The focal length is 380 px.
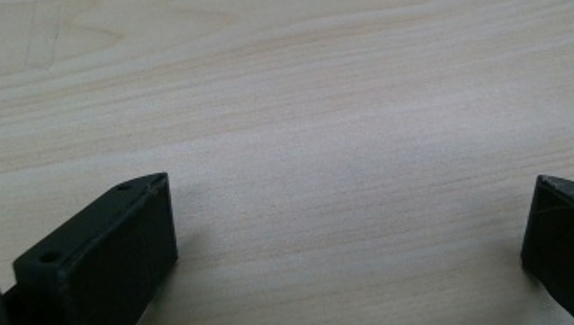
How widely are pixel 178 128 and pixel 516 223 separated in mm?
104

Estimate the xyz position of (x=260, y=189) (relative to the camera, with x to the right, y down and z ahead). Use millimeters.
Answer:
(-8, 8, 110)

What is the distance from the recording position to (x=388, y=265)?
9.7 centimetres

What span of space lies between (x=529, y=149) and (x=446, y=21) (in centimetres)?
5.7

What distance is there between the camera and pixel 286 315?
0.093 metres

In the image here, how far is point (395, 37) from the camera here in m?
0.133

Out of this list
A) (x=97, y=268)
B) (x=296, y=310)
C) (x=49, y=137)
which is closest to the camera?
(x=97, y=268)

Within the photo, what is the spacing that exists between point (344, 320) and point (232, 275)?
0.102ft

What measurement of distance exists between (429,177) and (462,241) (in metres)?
0.020

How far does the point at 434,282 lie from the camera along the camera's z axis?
9.3cm

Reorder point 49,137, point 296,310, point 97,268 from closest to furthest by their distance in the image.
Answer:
point 97,268 < point 296,310 < point 49,137

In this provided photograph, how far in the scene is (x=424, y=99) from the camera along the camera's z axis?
0.120 metres

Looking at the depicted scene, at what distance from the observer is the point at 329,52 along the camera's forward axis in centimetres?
13.4

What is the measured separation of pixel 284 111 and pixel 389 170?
3.9 centimetres

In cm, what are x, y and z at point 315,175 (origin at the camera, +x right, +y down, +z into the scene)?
(0.9, 0.4, 11.1)

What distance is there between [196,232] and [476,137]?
0.290ft

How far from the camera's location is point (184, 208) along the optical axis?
0.360 ft

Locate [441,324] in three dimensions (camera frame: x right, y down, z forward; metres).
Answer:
(0.038, 0.040, 0.089)

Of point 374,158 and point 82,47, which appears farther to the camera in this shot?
point 82,47

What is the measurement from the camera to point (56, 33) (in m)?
0.148

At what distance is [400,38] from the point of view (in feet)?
0.435

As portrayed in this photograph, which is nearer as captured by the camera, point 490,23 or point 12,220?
point 12,220

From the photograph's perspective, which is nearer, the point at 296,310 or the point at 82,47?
the point at 296,310
